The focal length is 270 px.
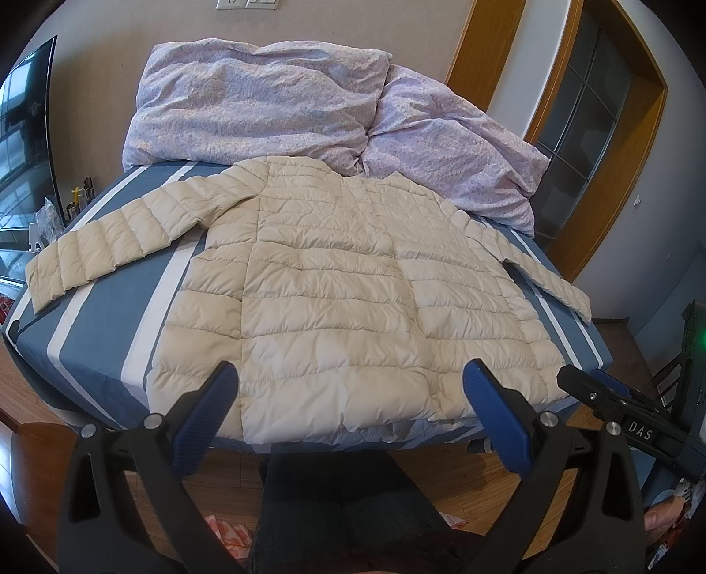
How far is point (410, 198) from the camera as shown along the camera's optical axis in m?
0.58

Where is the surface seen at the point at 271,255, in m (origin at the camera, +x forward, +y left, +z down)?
(0.314, 0.096, -0.038)

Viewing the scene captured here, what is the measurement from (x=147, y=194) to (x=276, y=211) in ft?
0.82

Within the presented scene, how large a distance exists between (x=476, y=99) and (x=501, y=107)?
0.360ft

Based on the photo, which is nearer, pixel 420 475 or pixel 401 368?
pixel 401 368

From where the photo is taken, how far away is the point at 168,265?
0.30m

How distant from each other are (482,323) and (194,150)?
26.46 inches

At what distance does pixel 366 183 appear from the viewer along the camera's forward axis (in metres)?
0.57

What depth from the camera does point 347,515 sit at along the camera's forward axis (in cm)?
34.8

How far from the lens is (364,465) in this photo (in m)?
0.44

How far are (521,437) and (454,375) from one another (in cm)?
22.9

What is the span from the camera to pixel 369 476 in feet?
1.34

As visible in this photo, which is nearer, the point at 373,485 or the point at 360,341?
the point at 360,341

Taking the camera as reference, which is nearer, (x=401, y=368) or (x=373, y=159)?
(x=401, y=368)

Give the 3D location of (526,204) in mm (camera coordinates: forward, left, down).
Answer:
(708, -557, -266)

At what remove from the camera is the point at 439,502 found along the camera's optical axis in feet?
2.43

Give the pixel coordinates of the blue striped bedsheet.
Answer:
(102, 318)

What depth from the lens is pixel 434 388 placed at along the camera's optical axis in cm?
25.3
